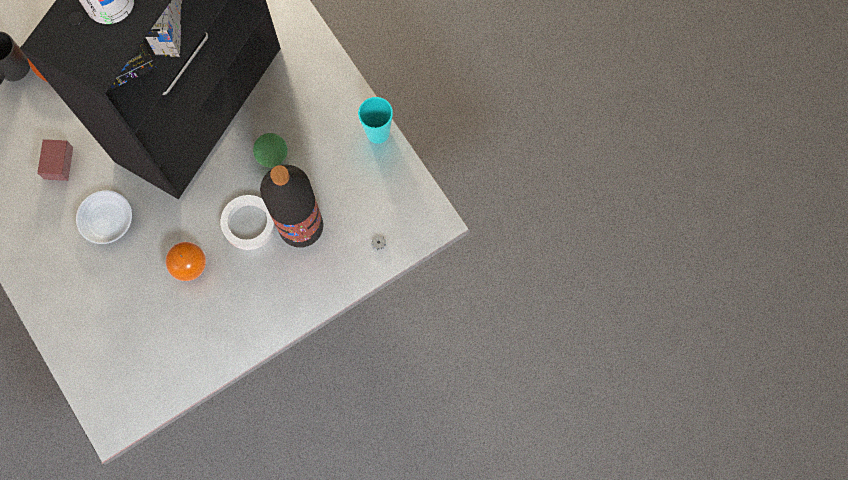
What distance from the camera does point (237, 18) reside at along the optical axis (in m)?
2.086

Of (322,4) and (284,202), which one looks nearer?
(284,202)

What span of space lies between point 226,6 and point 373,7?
929 mm

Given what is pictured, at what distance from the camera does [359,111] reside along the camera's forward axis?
83.17 inches

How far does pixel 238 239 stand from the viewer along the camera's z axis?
213.1 centimetres

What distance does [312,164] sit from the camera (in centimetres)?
219.5

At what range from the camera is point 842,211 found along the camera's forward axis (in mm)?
2810

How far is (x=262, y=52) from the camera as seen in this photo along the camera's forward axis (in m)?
2.254

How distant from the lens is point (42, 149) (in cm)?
216.6

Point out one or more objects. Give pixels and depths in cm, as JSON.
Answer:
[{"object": "bottle", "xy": [292, 205], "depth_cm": 191.7}]

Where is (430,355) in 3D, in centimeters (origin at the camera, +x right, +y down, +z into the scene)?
(1.6, 28.2, 272.2)

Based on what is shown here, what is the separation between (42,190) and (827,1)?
2053 millimetres

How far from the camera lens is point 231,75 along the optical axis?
2241 millimetres

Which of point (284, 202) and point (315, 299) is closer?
point (284, 202)

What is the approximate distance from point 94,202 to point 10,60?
0.324 meters

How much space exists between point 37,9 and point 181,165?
18.38 inches

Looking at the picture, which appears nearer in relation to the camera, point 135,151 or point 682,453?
point 135,151

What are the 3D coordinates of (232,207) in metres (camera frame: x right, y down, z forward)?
(-0.369, -0.063, 2.148)
